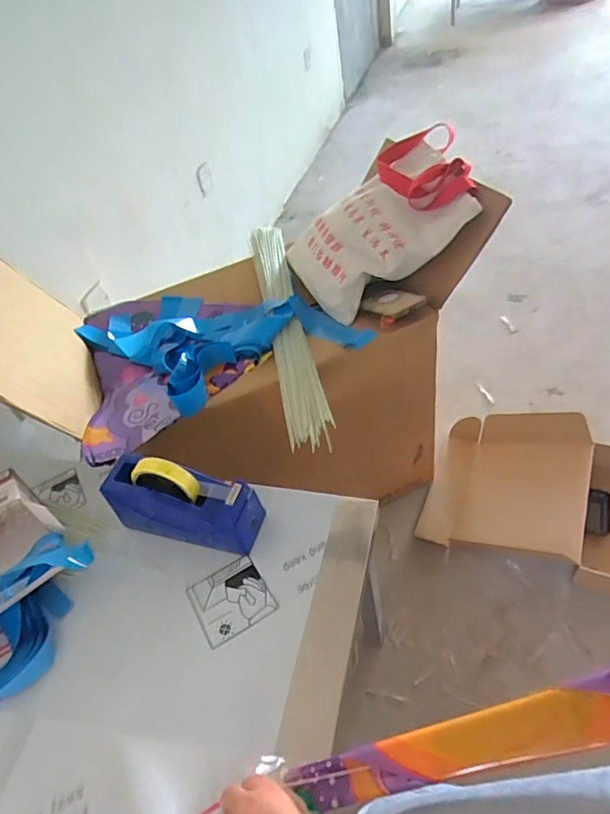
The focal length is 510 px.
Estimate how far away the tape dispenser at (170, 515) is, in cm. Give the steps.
Edges: (101, 484), (261, 525)
True size: about 22.0 cm
Apparent size = sqrt((261 - 101)^2 + (525 - 484)^2) = 165 px
Distance from the camera = focal length * true size / apparent size = 510 * 22.0 / 165 = 68.0 cm
